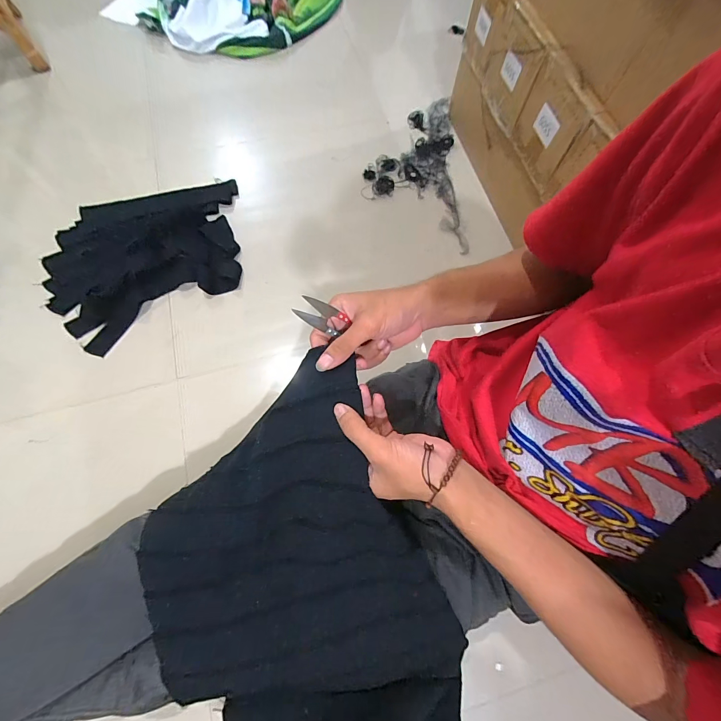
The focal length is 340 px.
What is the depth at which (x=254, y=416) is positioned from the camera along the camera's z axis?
0.621 metres

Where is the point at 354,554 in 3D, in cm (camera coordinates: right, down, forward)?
(-0.7, 23.4, 40.6)

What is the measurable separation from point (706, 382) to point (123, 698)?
65.5 centimetres

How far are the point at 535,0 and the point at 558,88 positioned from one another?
0.158 m

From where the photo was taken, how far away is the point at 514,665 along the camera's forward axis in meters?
0.491

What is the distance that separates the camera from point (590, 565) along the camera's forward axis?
310 millimetres

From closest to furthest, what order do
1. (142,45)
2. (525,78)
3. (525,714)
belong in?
(525,714) → (525,78) → (142,45)

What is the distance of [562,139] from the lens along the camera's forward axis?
53.3 centimetres

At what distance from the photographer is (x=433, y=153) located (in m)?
0.828

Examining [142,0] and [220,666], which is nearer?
[220,666]

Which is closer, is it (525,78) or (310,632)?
(310,632)

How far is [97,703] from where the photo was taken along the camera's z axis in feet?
1.322

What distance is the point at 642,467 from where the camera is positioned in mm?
263

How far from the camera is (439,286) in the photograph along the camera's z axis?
365 mm

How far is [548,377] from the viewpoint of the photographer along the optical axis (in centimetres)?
28.9

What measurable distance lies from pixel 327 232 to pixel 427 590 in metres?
0.699

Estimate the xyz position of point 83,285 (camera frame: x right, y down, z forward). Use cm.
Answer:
(-55.5, -15.1, 67.7)

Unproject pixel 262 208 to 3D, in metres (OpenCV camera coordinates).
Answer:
(-0.224, -0.349, 0.773)

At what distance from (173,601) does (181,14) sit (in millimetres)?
1409

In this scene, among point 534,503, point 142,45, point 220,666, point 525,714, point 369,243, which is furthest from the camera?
point 142,45

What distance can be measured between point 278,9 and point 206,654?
5.012ft

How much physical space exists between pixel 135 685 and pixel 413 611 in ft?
1.131

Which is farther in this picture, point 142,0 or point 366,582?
point 142,0
